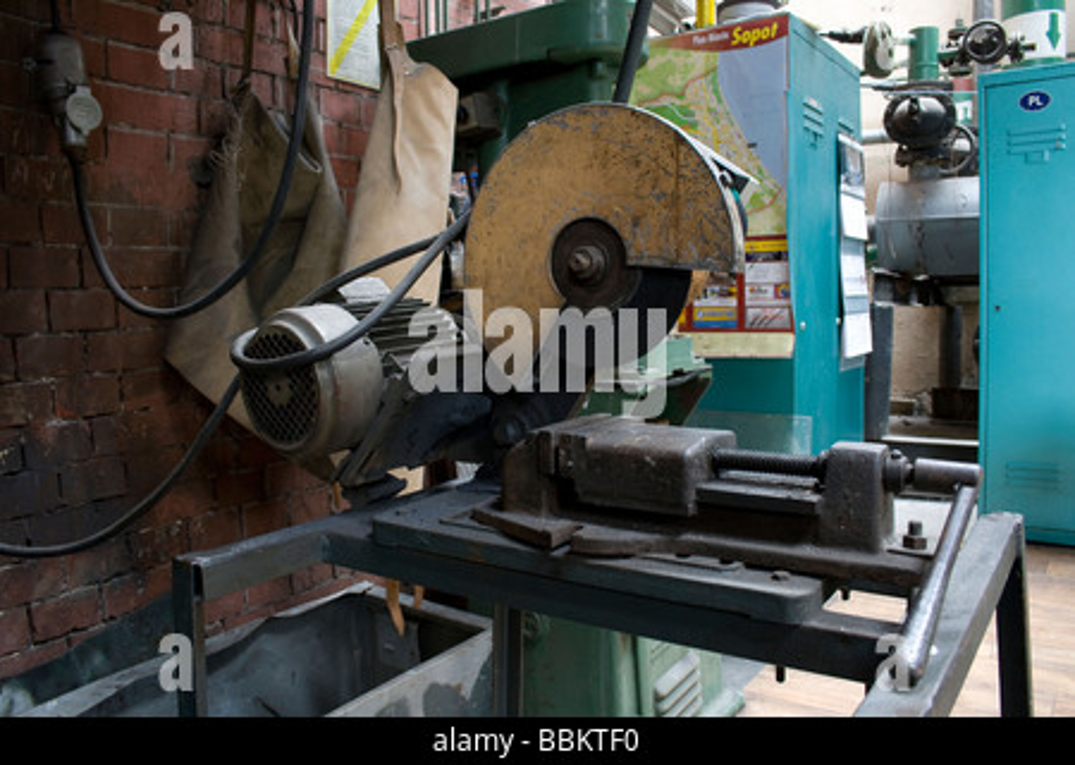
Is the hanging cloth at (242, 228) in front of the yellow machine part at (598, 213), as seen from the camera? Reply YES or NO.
NO

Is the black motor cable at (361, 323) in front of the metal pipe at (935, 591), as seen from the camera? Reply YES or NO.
NO

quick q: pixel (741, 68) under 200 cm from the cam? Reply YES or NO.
NO

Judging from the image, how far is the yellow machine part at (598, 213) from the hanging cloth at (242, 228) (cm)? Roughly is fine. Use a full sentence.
From the yellow machine part at (598, 213) to the hanging cloth at (242, 228) it is 110 cm.

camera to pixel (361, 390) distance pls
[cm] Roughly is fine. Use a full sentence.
From where the picture was taken, pixel (361, 390) is about 181 cm away.

